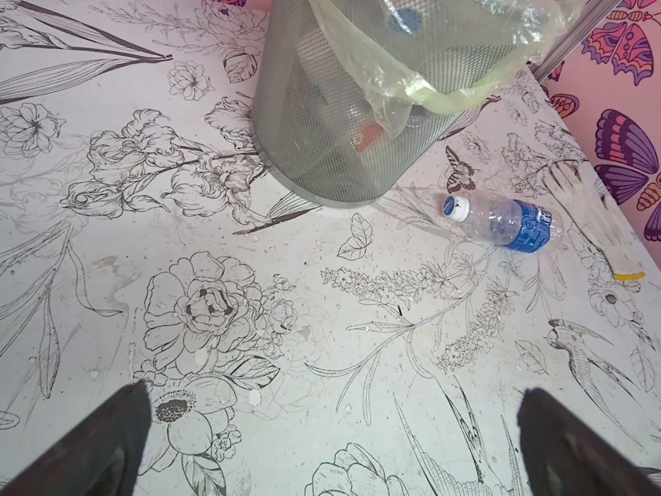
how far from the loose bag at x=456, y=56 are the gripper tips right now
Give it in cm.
about 23.4 cm
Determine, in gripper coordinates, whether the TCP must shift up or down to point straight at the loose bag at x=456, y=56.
up
